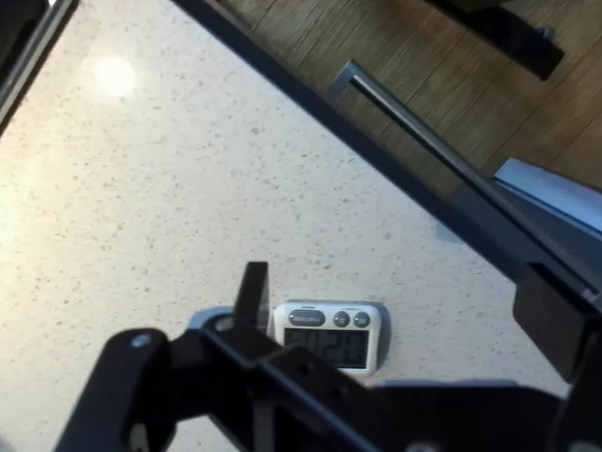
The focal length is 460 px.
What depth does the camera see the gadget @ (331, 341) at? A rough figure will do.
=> 35 cm
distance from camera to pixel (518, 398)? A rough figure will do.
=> 9 cm
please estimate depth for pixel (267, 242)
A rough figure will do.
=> 34 cm
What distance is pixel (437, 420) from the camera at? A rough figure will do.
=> 8 cm
